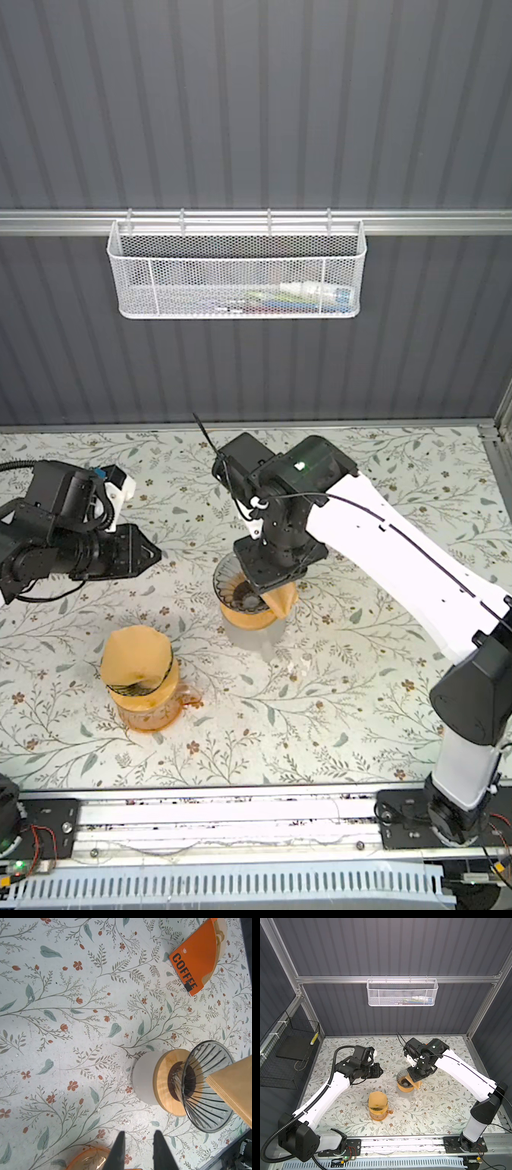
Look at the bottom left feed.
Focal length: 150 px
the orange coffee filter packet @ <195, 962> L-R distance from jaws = Right: 0.133 m.
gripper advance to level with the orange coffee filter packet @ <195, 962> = 0.333 m.
